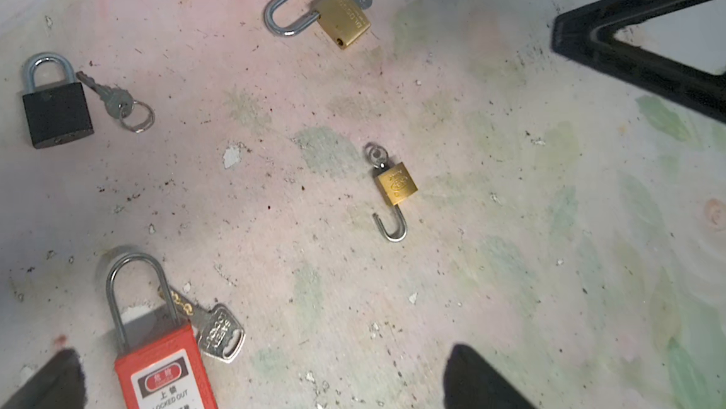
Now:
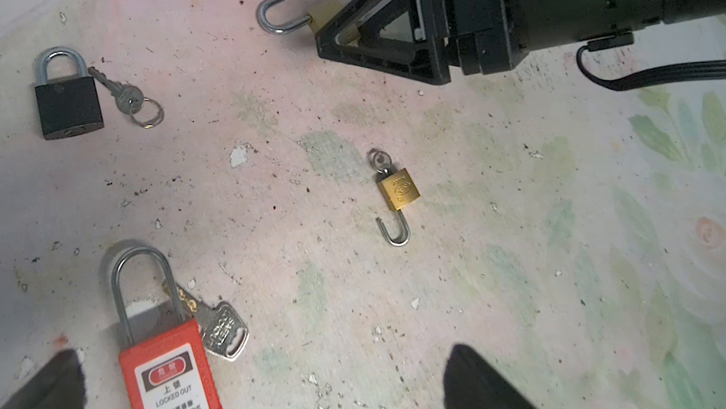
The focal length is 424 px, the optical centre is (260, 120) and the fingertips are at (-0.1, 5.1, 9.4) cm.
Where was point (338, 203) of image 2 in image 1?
[333, 200]
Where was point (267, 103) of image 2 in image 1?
[260, 100]
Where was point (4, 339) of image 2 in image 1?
[2, 348]
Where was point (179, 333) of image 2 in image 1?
[174, 339]
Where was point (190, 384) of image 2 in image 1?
[186, 389]
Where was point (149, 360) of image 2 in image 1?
[144, 367]
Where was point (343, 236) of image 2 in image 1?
[339, 233]
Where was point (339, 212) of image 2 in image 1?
[335, 209]
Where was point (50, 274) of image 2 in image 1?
[45, 283]
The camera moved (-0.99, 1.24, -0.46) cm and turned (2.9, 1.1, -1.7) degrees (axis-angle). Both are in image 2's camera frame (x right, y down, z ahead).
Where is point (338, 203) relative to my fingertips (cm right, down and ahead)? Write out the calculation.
In image 1: (333, 200)
Lens distortion: small
Corrected for the turn = (333, 200) rotated by (-2.9, -1.1, 1.7) degrees = (323, 224)
Disparity in y = 224 − 203 = 21 px
Pixels from centre = 224 − 120 = 104 px
Depth = (focal length × move down − pixels from centre × move ahead) ÷ disparity = (424 × 1.24 − 104 × (-0.46)) ÷ 21 = (525.76 − (-47.84)) ÷ 21 = 573.6 ÷ 21 = 27.3 cm
Right of the camera ≈ 5.0 cm
Down from the camera ≈ 5.0 cm
Offset = (right, down, depth) − fingertips = (5.0, 5.0, 27.3) − (-0.1, 5.1, 9.4) = (5.1, -0.1, 17.9) cm
Would closing now pinch that exact spot? no
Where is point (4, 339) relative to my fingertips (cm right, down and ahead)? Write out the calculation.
In image 1: (2, 348)
Lens distortion: small
Corrected for the turn = (2, 348) rotated by (-2.9, -1.1, 1.7) degrees = (-24, 371)
Disparity in y = 371 − 339 = 32 px
Pixels from centre = 371 − 120 = 251 px
Depth = (focal length × move down − pixels from centre × move ahead) ÷ disparity = (424 × 1.24 − 251 × (-0.46)) ÷ 32 = (525.76 − (-115.46)) ÷ 32 = 641.22 ÷ 32 = 20.0 cm
Right of the camera ≈ -12.1 cm
Down from the camera ≈ 9.5 cm
Offset = (right, down, depth) − fingertips = (-12.1, 9.5, 20.0) − (-0.1, 5.1, 9.4) = (-12.0, 4.4, 10.6) cm
Would closing now pinch that exact spot? no
